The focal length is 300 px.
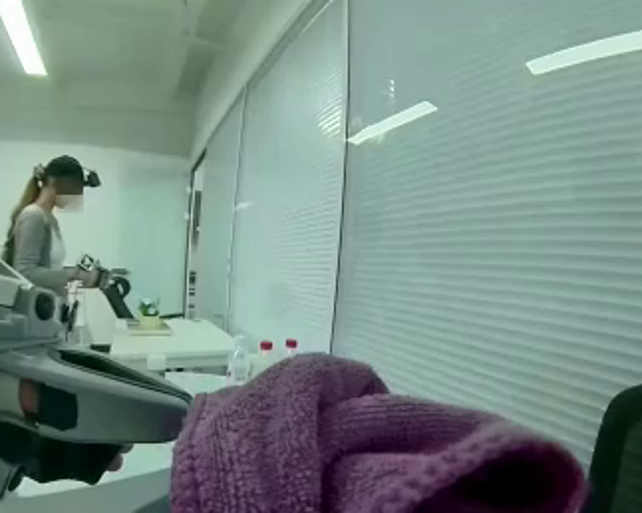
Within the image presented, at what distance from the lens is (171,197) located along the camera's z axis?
3.589 metres

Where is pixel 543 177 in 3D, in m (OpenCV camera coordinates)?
(0.395, -0.151, 0.483)

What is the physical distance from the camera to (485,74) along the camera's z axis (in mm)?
580

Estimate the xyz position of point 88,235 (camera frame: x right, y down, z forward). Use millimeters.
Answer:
(-2767, -352, 3024)

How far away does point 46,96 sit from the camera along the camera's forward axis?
2828 mm

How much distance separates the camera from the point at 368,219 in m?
0.873

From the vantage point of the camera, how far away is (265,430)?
0.214 feet

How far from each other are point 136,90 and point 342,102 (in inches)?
151.90

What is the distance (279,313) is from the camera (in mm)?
1291

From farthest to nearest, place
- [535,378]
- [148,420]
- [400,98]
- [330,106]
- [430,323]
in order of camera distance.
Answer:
[330,106]
[400,98]
[430,323]
[535,378]
[148,420]

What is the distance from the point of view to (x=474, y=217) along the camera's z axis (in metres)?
0.601

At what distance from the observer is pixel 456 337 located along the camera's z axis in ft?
1.974

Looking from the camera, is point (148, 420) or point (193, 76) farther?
point (193, 76)

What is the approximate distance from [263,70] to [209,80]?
5.931 ft

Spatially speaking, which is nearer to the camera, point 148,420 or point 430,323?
point 148,420

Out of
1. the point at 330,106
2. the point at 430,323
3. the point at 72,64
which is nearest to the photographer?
the point at 430,323

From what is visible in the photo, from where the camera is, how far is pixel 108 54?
9.121 ft

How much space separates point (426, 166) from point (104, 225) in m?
3.757

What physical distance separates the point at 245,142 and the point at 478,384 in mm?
1859

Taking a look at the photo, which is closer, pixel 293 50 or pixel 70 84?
pixel 293 50

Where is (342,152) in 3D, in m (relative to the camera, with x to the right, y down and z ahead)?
(0.075, -0.347, 0.998)

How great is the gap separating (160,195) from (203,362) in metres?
3.028

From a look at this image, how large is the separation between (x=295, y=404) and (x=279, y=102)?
5.370ft
